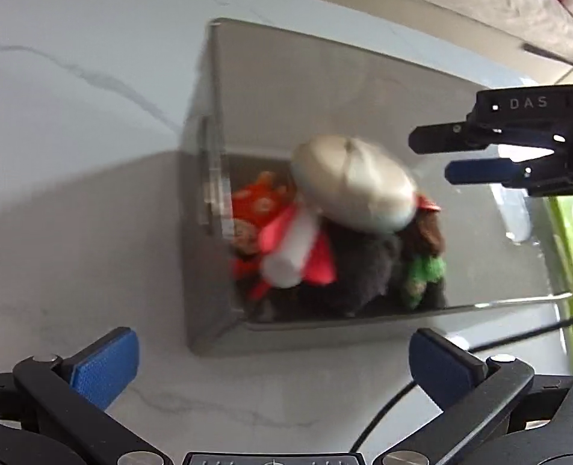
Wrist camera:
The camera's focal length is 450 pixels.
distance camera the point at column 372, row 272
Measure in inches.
13.0 inches
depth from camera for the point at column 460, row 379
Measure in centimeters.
10.2 centimeters
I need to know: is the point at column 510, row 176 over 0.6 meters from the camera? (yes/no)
No
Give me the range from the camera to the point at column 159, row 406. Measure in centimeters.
29.7 centimeters
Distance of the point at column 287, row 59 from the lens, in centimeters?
30.9 centimeters
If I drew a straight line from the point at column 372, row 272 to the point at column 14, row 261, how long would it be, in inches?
10.6 inches
